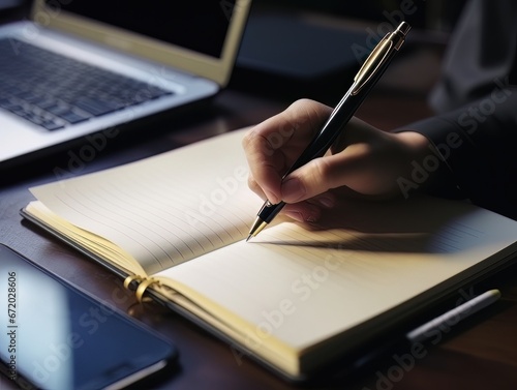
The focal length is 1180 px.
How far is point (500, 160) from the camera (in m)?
0.65
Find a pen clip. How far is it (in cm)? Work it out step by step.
Position in the image: (379, 57)
Edges: (351, 94), (406, 23)
Size in pixels = √((406 - 351)² + (94 - 23)²) = 90 px
True size ≈ 4.4 cm
Depth = focal length × true size / size in pixels = 1180 × 4.4 / 90 = 57.7 cm
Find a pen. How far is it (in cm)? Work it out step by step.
Position in the image: (341, 113)
Edges: (248, 239), (405, 22)
Size in pixels = √((405 - 248)² + (239 - 22)²) = 268 px
True size ≈ 13.2 cm
Depth = focal length × true size / size in pixels = 1180 × 13.2 / 268 = 58.1 cm
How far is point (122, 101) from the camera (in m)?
0.73
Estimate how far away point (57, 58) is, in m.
0.82
